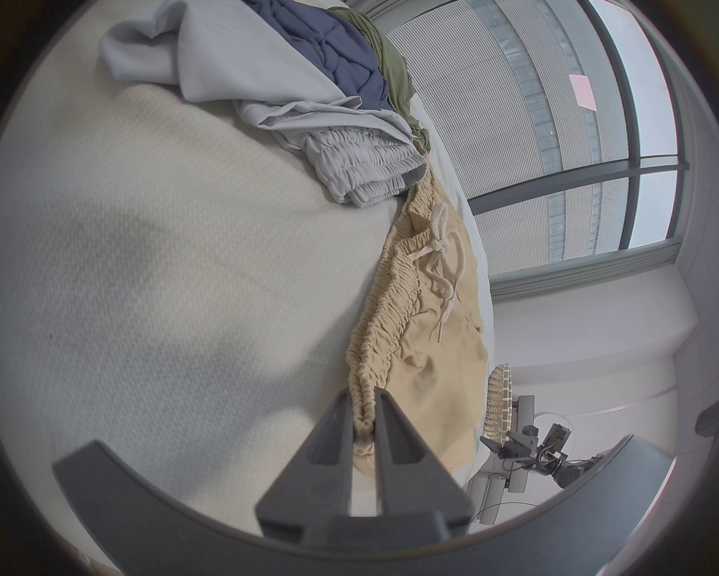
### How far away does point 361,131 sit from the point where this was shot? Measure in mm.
111

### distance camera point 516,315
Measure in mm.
1687

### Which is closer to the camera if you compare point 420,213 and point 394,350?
point 394,350

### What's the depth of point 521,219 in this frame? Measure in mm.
1275

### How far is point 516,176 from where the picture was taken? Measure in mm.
1104

